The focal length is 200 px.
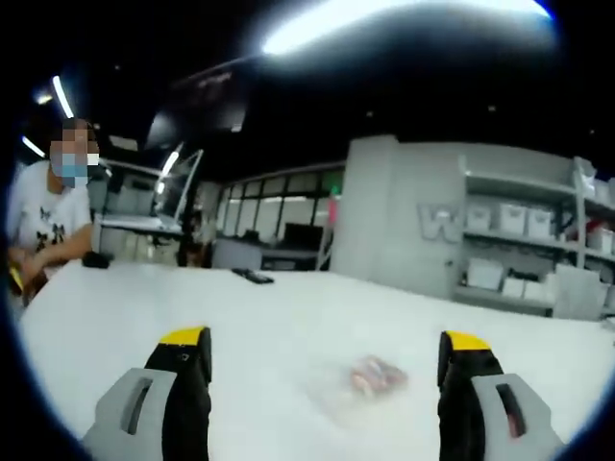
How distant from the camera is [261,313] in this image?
39.3cm

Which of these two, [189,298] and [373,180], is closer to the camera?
[189,298]

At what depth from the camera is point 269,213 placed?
4.60 m

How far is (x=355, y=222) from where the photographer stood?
2772 mm

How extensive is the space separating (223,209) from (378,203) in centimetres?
437.3

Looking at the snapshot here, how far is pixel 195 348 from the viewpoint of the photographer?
0.240ft

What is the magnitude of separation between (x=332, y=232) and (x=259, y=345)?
269.7 cm

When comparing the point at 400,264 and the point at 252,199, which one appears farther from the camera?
the point at 252,199

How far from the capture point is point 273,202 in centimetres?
459.4

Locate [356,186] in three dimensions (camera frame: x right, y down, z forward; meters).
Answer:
(0.519, -0.746, 2.837)

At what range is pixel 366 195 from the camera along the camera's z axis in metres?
2.73

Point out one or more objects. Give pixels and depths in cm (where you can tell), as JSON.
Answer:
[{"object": "person", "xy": [43, 230]}, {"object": "table", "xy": [269, 327], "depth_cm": 33.8}, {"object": "bag", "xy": [370, 377], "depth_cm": 21.7}]

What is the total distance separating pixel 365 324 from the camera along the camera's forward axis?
1.415 feet

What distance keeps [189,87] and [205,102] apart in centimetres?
19.8

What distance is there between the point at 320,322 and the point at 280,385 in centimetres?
22.8

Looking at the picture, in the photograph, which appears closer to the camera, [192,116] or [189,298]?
[189,298]

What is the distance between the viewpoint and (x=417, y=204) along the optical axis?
2.43 meters

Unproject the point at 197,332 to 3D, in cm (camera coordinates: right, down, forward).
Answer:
(-6.7, 5.2, 8.9)
